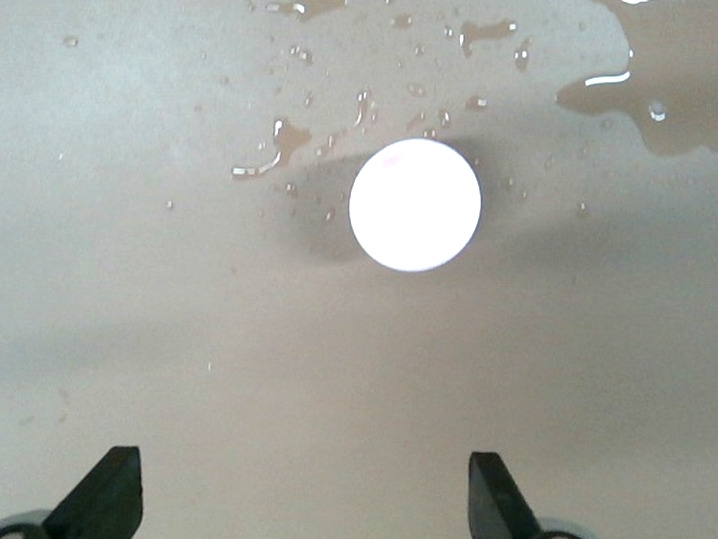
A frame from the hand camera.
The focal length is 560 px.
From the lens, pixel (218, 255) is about 16.7 in away.
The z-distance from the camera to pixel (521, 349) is 17.8 in.
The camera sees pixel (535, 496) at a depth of 19.4 in.
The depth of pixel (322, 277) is 17.0 in.
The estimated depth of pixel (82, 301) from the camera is 17.1 in.
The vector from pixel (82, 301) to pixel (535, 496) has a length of 16.4 in.
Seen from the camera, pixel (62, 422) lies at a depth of 18.3 in.
